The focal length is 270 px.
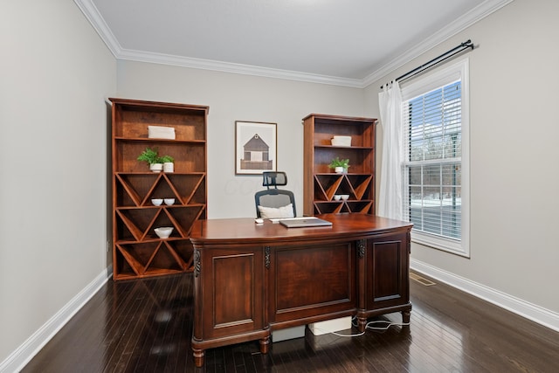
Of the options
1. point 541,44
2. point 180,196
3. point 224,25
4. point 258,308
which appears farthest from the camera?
point 180,196

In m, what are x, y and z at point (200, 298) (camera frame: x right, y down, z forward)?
(-0.51, 0.72, 1.72)

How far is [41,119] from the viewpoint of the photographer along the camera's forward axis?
75.7 inches

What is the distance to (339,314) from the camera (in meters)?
2.05

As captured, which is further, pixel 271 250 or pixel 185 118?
pixel 185 118

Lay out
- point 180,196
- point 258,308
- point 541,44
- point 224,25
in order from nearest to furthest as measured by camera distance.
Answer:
1. point 258,308
2. point 541,44
3. point 224,25
4. point 180,196

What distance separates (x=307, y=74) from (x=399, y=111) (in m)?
1.53

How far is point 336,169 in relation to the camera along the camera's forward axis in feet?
13.4

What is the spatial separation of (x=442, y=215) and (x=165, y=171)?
11.2ft

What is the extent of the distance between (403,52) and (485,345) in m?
3.39

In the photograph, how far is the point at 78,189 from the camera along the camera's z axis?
2479 mm

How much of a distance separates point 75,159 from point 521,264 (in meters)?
4.09

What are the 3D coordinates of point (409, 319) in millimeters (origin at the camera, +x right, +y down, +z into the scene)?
(1080, 1105, 2229)

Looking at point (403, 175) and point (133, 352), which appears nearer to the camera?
point (133, 352)

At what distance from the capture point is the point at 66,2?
226 centimetres

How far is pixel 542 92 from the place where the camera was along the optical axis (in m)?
2.21

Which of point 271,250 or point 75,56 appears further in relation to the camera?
point 75,56

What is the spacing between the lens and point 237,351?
185cm

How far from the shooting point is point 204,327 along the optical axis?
5.64 ft

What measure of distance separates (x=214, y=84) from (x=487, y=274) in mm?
3991

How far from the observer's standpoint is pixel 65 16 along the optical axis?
2242mm

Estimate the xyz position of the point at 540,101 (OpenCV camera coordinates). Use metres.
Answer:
(2.17, -0.70, 2.22)

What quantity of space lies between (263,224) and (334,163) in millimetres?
2215
